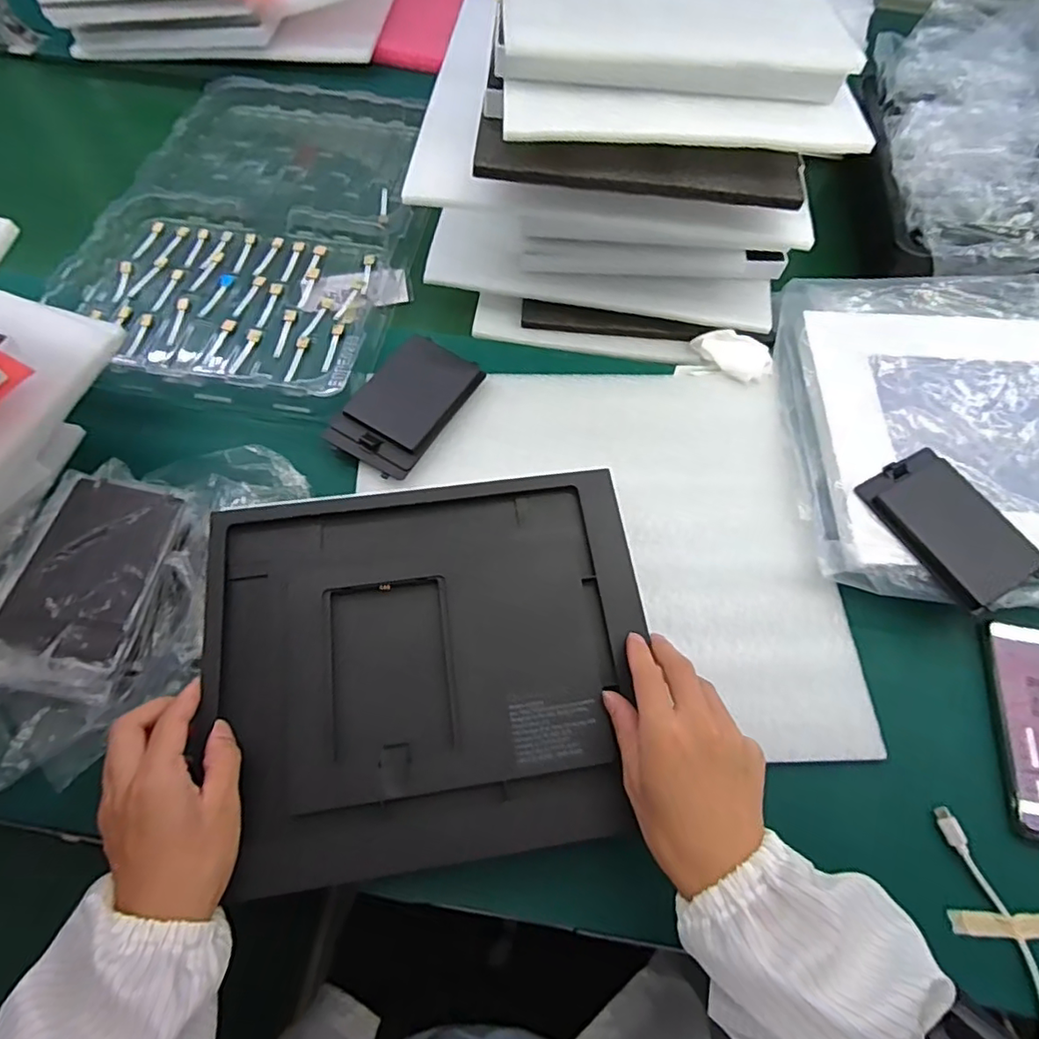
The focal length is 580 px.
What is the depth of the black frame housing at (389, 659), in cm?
39.3
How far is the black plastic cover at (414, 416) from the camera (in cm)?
49.7
